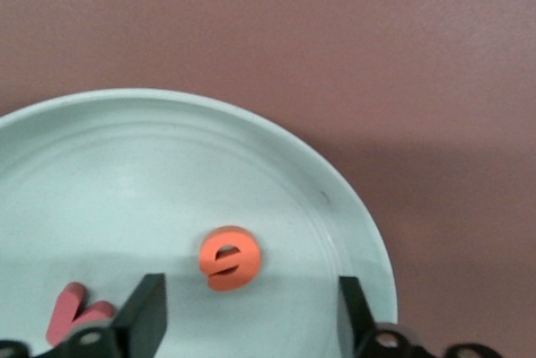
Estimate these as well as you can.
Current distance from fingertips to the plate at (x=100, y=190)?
About 7 centimeters from the plate at (x=100, y=190).
